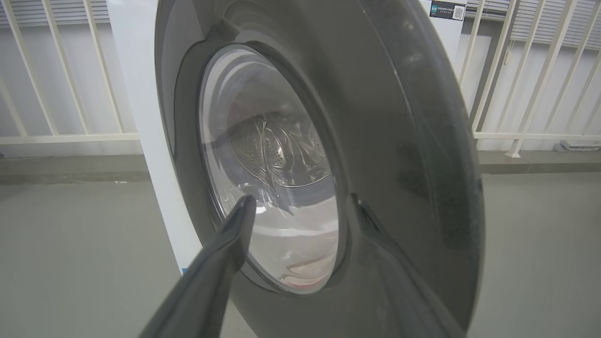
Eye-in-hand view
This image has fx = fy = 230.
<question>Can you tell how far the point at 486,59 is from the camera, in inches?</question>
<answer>52.5</answer>
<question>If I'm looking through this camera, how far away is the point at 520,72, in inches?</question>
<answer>51.8</answer>
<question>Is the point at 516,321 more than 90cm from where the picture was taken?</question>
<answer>no</answer>
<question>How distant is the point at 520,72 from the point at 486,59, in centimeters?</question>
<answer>21.7</answer>
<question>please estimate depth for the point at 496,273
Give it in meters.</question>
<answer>0.703</answer>
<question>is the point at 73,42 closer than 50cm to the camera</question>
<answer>no</answer>
